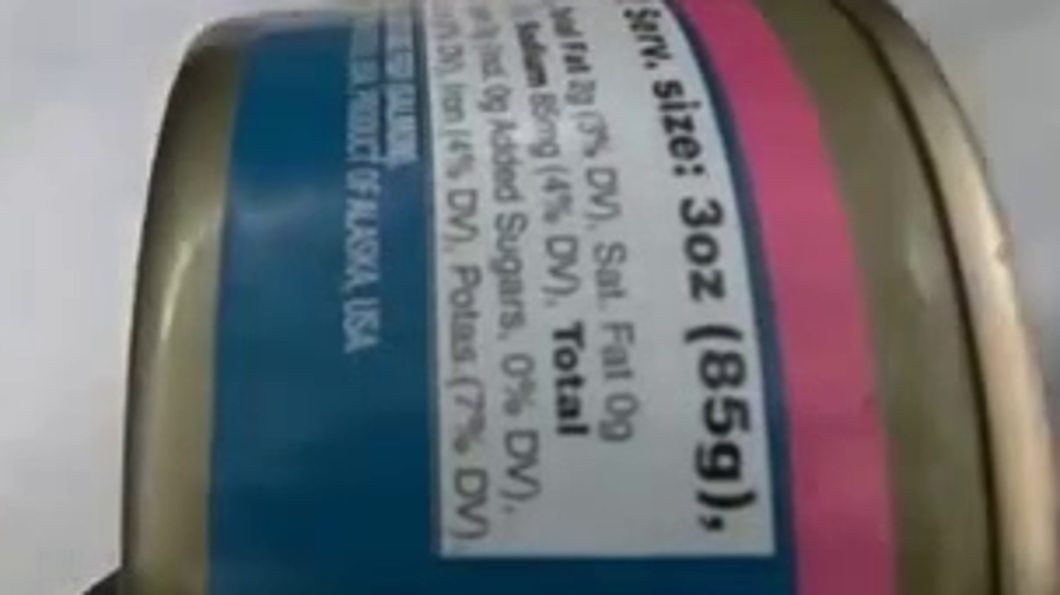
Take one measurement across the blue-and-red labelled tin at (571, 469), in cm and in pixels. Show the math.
Real size: about 5.2 cm
Endpoints: (131, 469), (1044, 469)
Size in pixels = 1044 - 131 = 913 px
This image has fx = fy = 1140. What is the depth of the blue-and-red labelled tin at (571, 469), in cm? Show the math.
Depth = focal length * real size / size in pixels = 1140 * 5.2 / 913 = 6.5 cm
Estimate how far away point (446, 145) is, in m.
0.074
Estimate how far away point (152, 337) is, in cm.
7.0
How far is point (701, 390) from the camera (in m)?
0.065
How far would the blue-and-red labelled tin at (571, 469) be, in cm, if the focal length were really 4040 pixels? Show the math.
Depth = focal length * real size / size in pixels = 4040 * 5.2 / 913 = 23.0 cm
